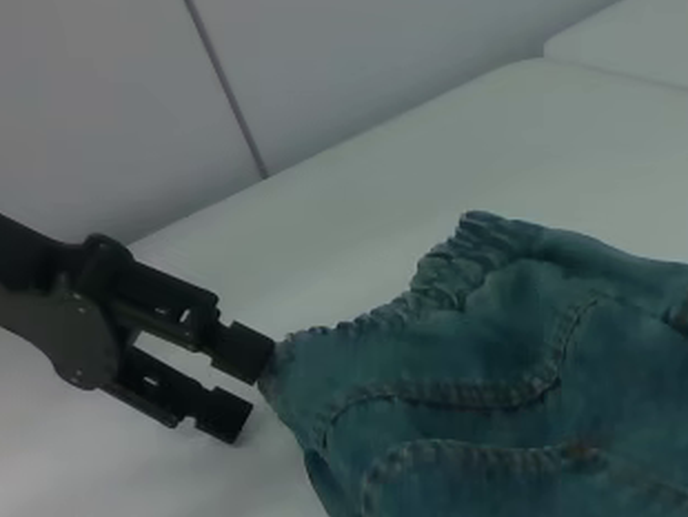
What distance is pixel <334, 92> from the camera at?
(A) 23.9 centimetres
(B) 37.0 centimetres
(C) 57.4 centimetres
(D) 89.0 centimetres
D

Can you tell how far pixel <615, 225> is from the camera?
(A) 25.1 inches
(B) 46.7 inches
A

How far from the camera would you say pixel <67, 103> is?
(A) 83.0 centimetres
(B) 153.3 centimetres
A

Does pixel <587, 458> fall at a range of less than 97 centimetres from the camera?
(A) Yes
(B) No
A

